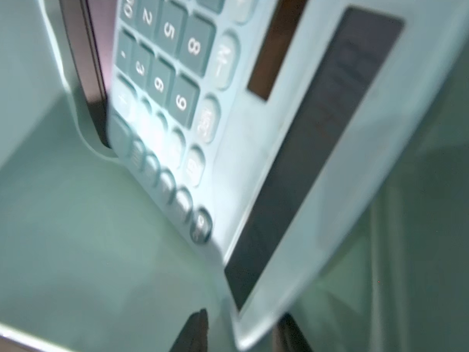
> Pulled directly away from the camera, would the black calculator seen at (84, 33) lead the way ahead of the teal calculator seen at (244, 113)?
yes
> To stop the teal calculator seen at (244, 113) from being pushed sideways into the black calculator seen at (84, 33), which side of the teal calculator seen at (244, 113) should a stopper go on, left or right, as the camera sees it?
left
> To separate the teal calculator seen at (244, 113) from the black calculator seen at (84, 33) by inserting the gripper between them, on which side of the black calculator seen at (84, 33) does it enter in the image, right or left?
right
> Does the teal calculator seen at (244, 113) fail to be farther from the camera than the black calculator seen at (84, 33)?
yes
